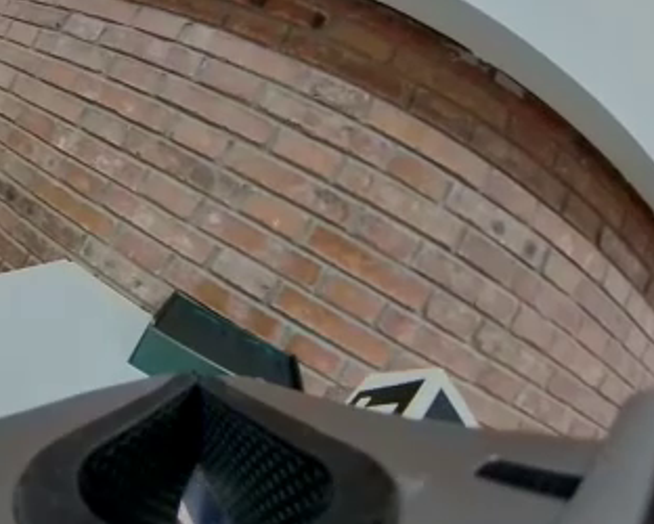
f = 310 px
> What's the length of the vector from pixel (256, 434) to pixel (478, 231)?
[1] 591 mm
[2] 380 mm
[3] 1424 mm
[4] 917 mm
1
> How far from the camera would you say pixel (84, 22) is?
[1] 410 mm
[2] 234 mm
1
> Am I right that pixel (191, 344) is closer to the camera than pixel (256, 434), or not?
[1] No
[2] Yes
1
